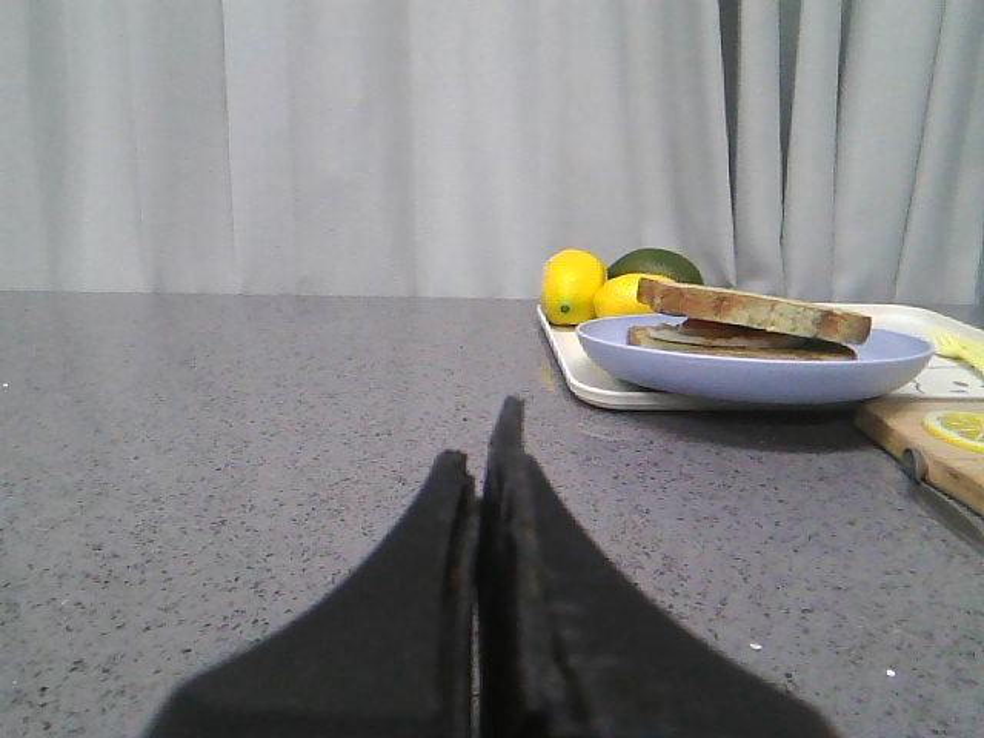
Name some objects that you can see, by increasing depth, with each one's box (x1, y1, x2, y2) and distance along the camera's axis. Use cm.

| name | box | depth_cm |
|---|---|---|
| knife | [901, 447, 984, 555] | 34.9 |
| light blue plate | [577, 314, 933, 404] | 41.3 |
| wooden cutting board | [855, 397, 984, 515] | 43.3 |
| sandwich | [627, 278, 872, 360] | 46.6 |
| white tray | [537, 303, 984, 411] | 56.0 |
| yellow lemon | [593, 274, 669, 317] | 63.0 |
| yellow lemon | [540, 249, 606, 326] | 65.9 |

